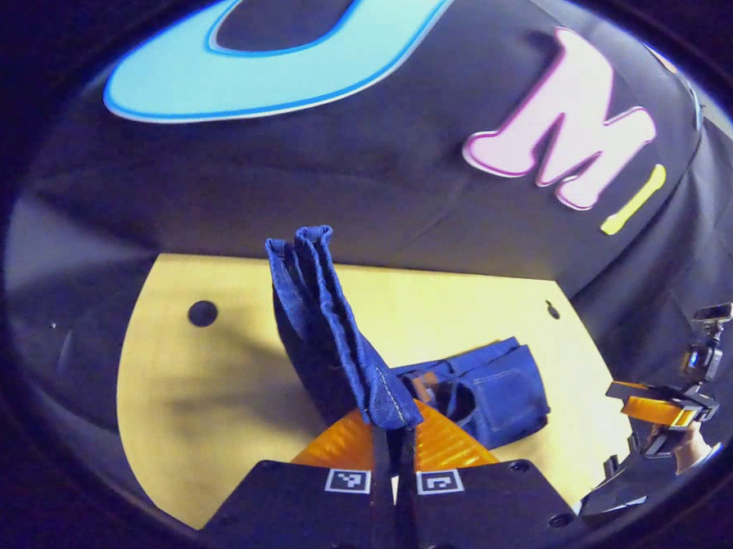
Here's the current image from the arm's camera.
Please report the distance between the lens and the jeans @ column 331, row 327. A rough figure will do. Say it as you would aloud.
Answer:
five inches
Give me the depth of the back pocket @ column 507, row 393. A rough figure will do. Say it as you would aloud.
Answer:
fourteen inches
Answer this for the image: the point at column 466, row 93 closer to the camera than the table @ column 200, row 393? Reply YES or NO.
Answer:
YES
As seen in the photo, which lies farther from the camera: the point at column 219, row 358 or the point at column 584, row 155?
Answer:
the point at column 219, row 358
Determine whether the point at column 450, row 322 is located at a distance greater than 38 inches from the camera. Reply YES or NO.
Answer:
NO
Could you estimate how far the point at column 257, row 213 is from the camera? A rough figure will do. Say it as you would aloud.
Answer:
thirteen inches
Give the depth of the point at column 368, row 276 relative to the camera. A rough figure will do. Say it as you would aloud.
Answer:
twenty inches
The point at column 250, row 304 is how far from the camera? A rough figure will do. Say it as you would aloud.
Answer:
sixteen inches
